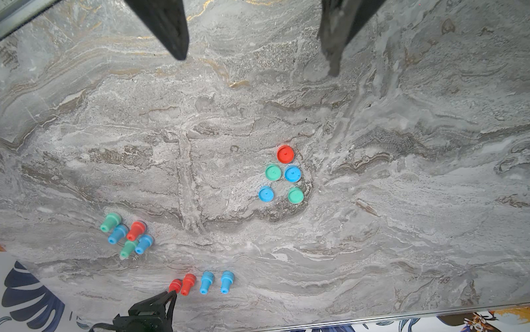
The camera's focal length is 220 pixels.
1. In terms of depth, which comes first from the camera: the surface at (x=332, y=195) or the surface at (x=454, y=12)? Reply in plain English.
the surface at (x=454, y=12)
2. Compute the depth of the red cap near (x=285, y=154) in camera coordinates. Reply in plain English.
Looks like 35.0 cm.
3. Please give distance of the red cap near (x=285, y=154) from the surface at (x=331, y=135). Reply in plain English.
7.2 cm
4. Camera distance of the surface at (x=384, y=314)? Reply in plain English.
Roughly 50.7 cm from the viewpoint.
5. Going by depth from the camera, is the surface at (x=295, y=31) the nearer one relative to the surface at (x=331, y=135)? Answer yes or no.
yes
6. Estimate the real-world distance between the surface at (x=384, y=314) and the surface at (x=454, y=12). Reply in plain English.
approx 53.7 cm
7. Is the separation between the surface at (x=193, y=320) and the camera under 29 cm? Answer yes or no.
no
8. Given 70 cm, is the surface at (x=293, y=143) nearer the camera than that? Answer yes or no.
yes
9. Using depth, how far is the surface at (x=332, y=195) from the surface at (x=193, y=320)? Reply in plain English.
It comes to 49.0 cm.
